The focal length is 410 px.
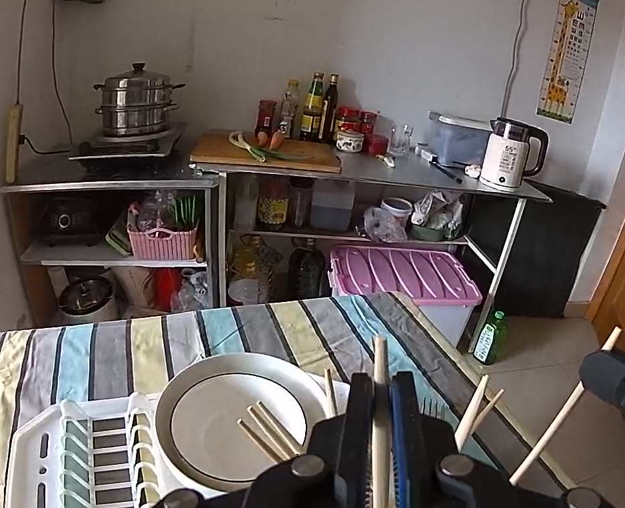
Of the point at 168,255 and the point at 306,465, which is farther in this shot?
the point at 168,255

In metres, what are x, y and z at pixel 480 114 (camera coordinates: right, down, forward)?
(0.687, -0.603, 1.560)

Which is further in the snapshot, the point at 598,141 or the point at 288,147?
the point at 598,141

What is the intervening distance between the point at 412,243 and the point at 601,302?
1.159m

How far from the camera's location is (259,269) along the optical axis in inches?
59.23

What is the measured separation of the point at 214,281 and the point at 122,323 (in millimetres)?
770

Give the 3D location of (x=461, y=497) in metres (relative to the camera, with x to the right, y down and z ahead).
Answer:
(0.027, 0.047, 0.065)

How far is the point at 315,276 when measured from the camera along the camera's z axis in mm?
1629

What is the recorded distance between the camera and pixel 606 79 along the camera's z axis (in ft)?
4.946

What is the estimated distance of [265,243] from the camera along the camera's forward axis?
1.655m

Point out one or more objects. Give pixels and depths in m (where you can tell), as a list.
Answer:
- pink-lidded bin (405, 274): 1.484 m
- steamer pot (136, 100): 1.113 m
- wooden chopstick (378, 487)
- kettle (511, 156): 1.194 m
- white drying rack (52, 487)

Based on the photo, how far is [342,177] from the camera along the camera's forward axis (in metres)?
1.162

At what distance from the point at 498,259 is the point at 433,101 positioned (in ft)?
2.251

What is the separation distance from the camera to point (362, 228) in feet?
5.237

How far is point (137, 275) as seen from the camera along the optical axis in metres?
1.441

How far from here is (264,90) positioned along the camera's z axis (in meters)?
1.446

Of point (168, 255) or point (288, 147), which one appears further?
point (288, 147)

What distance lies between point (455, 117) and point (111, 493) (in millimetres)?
1502
